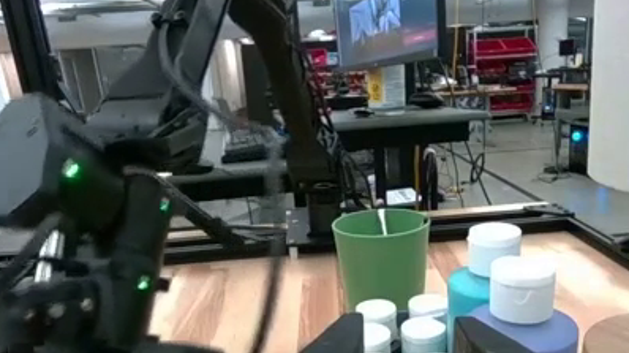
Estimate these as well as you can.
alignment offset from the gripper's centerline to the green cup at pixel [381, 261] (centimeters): 0.3 right; 10.6 down
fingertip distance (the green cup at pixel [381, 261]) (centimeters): 31.9
